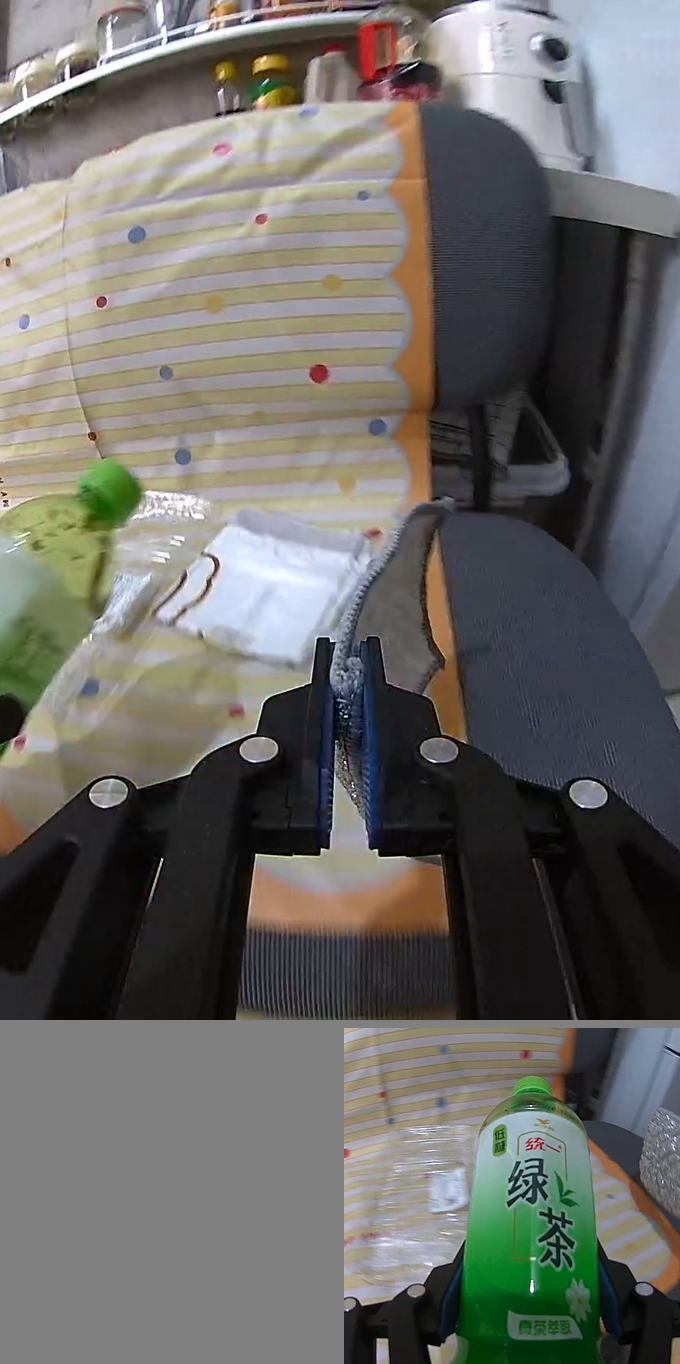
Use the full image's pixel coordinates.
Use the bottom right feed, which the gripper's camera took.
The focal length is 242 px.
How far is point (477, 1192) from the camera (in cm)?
10.5
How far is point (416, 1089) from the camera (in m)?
0.289
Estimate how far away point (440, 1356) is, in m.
0.138
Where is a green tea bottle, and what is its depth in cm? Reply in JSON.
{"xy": [530, 1234], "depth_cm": 8.5}
